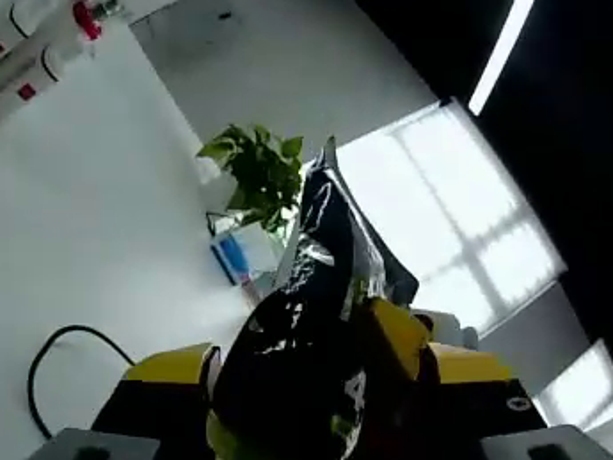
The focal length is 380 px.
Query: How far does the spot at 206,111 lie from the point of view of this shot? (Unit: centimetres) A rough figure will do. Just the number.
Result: 280
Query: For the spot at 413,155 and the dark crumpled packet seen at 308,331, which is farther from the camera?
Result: spot at 413,155
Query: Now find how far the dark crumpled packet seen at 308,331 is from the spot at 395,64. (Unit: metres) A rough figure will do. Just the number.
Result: 3.18
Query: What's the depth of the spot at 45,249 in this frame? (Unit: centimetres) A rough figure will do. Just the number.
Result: 28
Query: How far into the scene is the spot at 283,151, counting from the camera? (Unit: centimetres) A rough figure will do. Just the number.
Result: 128
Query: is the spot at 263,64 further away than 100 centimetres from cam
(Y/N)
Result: Y
